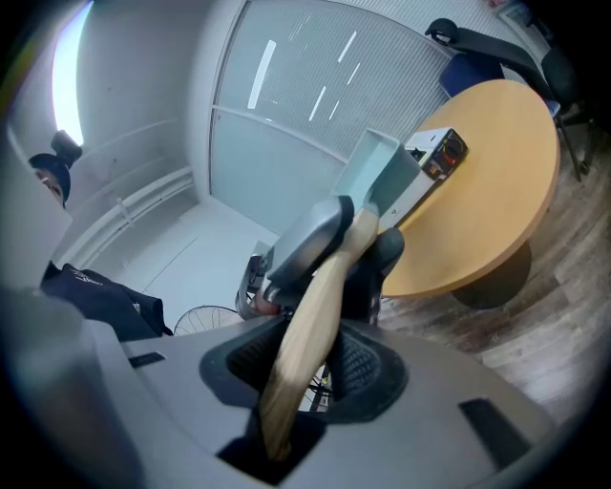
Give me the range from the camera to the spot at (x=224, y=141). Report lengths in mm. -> Roughly 1143 mm.
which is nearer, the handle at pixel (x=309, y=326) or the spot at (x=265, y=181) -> The handle at pixel (x=309, y=326).
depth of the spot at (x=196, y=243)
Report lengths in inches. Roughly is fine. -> Roughly 59 in.
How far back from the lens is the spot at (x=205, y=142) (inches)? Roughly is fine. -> Roughly 46 in.
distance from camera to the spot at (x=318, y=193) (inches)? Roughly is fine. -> Roughly 48 in.
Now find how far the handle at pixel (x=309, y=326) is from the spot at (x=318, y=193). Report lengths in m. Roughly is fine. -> Roughly 1.24 m.
